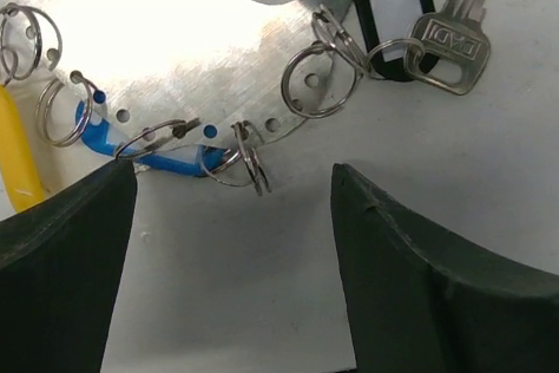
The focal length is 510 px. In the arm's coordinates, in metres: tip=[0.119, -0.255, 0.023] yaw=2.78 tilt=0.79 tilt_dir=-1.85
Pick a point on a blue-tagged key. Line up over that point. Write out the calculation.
Blue-tagged key: at (176, 161)
Going straight down, the gripper lands at: (235, 164)
Offset right in the picture ≈ -0.019 m
Offset up in the picture ≈ 0.000 m
Picture right, in the arm's axes = (cos(yaw), sin(yaw)) = (cos(2.78), sin(2.78)) = (-0.935, 0.354)
Picture up, in the arm's axes = (-sin(yaw), cos(yaw)) = (-0.354, -0.935)
Move = offset right · picture right + offset up · picture up = -0.019 · (-0.935, 0.354) + 0.000 · (-0.354, -0.935) = (0.018, -0.007) m
New position = tip + move = (0.119, -0.255) + (0.018, -0.007) = (0.137, -0.262) m
Distance to move = √(0.018² + (-0.007)²) = 0.019 m
Lined up before the move (within 0.02 m)? 0.019 < 0.02, so yes
